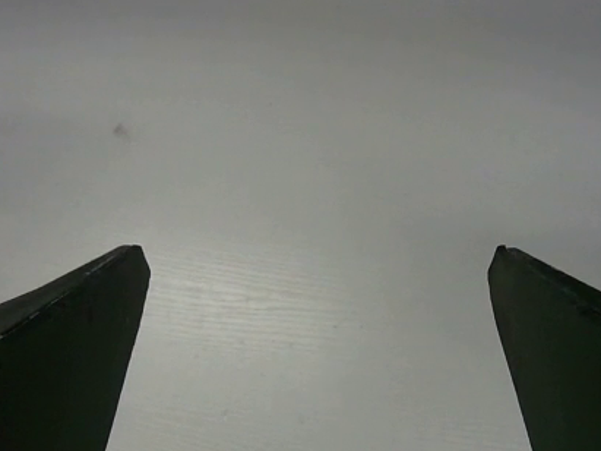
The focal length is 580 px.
1. Which has the lower depth value, point <442, 343> or point <89, 12>?
Point <442, 343>
2. Which has the lower depth value, point <404, 256> or point <48, 394>?
Point <48, 394>
3. Which has the lower depth value, point <360, 116> or point <161, 363>?
Point <161, 363>
4. Estimate, in the real 3D scene, the distance from point <89, 12> to point <404, 256>. Roughly is fine. Write numbers in words.
Four hundred twenty-eight millimetres
